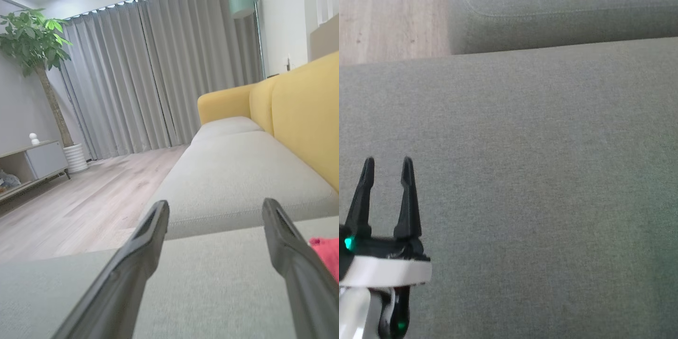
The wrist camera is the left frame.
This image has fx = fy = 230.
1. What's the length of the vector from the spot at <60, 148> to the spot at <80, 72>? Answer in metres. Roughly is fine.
roughly 1.40 m
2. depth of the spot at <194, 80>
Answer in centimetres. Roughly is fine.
roughly 346 cm
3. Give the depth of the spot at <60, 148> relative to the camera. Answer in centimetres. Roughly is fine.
roughly 304 cm
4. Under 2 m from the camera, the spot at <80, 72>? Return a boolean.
false
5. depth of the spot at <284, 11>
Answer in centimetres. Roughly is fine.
roughly 182 cm
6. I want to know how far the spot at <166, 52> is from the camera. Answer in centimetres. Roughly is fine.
roughly 344 cm
